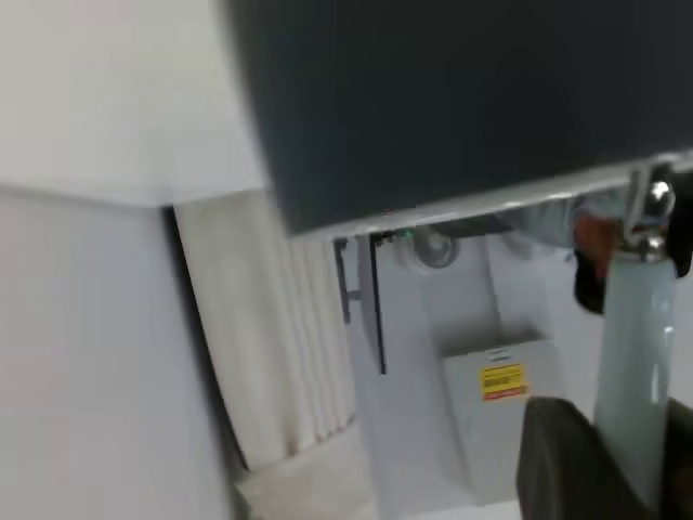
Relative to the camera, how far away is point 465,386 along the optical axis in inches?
123.88

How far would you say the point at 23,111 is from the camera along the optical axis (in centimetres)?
30.3

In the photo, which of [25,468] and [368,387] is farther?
[368,387]

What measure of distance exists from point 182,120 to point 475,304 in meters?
2.859

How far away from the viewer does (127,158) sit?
442 millimetres

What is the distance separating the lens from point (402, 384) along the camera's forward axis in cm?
318.7

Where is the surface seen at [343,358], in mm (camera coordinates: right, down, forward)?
(4, 122, 874)

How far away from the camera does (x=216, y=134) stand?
0.414 meters

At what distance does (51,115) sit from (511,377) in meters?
3.024

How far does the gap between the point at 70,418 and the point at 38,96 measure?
285mm

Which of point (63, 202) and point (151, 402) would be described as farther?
point (151, 402)

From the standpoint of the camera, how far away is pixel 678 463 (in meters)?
0.110

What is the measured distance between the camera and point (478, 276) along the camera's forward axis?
3.103 meters

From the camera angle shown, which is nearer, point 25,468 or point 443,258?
point 25,468

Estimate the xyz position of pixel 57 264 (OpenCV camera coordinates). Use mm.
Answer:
(-219, -1, 513)

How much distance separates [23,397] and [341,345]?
0.481 meters

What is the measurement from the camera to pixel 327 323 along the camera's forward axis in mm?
842
